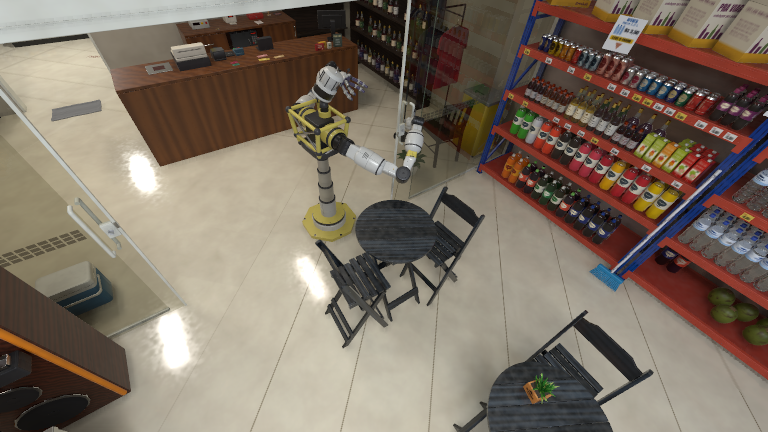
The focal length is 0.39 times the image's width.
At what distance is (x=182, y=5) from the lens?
1512mm

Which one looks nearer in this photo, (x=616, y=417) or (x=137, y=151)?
(x=616, y=417)

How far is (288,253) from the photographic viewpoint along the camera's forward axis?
3.261 metres

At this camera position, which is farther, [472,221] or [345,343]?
[345,343]

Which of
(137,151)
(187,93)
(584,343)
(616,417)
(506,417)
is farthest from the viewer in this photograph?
(137,151)

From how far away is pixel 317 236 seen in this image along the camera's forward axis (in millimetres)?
3373

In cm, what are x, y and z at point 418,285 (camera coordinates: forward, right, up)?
(308.0, 33.7, -68.0)

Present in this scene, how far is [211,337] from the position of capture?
264.5 cm

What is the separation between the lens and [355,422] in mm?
2286

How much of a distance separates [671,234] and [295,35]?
239.38 inches

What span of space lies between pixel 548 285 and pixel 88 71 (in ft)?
27.044

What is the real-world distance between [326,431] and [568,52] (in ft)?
12.147

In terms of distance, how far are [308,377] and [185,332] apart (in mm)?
1137

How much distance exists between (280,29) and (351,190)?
3.613 meters

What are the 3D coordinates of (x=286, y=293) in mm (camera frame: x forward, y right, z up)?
(2953, -914, -727)

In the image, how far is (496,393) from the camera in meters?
1.628

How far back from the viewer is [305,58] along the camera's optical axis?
4274 mm

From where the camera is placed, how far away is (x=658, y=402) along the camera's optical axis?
247.6 centimetres

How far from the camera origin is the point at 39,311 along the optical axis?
5.886 ft

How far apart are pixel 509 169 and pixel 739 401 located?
279.9 cm

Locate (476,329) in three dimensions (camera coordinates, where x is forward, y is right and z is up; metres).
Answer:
(2.806, 0.824, -1.011)

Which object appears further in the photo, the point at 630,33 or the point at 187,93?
the point at 187,93

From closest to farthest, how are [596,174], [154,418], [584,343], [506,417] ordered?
[506,417] → [154,418] → [584,343] → [596,174]
